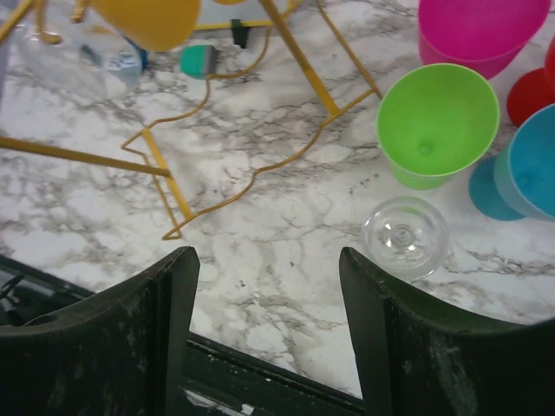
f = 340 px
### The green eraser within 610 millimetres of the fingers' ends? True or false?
True.

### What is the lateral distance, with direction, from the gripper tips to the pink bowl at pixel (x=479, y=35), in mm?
The off-center distance of the pink bowl from the gripper centerline is 164 millimetres to the right.

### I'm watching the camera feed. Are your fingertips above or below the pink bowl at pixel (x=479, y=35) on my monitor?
In the shot, the fingertips are below the pink bowl at pixel (x=479, y=35).

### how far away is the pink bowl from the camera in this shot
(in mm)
From where the picture was taken, the pink bowl is about 266 millimetres away.

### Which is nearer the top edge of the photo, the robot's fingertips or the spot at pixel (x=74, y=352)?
The robot's fingertips are nearer the top of the photo than the spot at pixel (x=74, y=352).

